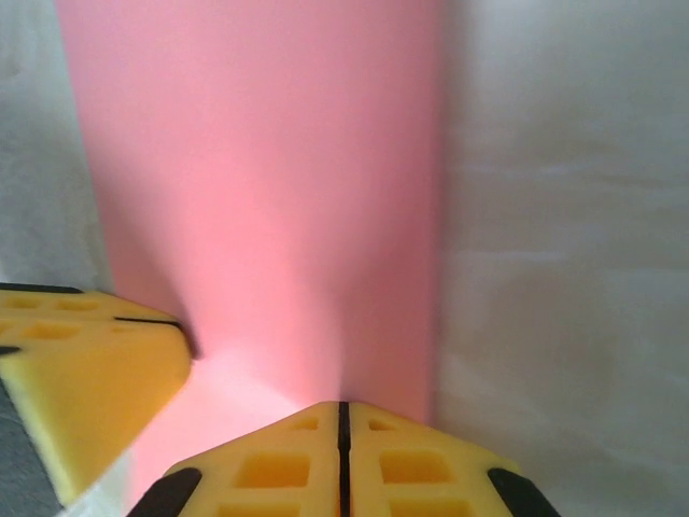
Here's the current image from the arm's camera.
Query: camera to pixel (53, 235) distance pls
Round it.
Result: about 13 centimeters
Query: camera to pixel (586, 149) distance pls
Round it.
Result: about 6 centimeters
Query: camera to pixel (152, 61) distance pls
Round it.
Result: about 9 centimeters
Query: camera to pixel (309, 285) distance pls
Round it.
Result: about 9 centimeters
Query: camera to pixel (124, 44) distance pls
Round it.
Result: about 9 centimeters
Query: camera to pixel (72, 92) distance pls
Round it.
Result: about 10 centimeters
